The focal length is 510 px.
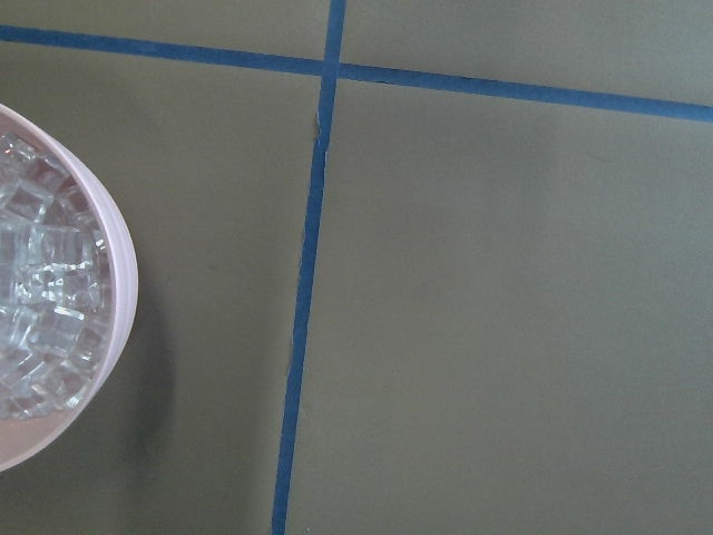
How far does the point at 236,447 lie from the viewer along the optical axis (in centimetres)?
35.5

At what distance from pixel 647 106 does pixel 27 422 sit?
1.401ft

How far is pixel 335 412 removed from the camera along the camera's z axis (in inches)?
13.91

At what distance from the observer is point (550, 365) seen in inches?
13.82

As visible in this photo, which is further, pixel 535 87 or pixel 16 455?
pixel 535 87

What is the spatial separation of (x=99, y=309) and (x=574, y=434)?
12.42 inches

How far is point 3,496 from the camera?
1.172ft

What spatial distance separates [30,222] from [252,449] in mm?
199

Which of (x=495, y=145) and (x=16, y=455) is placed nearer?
(x=16, y=455)

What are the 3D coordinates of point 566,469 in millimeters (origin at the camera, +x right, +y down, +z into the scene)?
(144, 141, 356)

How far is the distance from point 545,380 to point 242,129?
0.870 feet

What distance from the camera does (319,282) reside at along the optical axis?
348 millimetres

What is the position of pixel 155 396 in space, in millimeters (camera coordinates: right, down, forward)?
(-138, 89, 352)

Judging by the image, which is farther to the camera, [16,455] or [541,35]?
[541,35]

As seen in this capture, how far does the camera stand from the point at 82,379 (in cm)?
29.2

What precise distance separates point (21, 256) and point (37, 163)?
0.055m

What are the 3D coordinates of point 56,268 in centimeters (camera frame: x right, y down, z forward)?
(-17.0, 0.1, 29.1)

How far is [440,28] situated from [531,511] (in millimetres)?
333

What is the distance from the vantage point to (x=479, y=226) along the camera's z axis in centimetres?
34.5

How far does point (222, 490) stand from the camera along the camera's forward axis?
0.357 meters

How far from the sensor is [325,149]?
0.342 metres
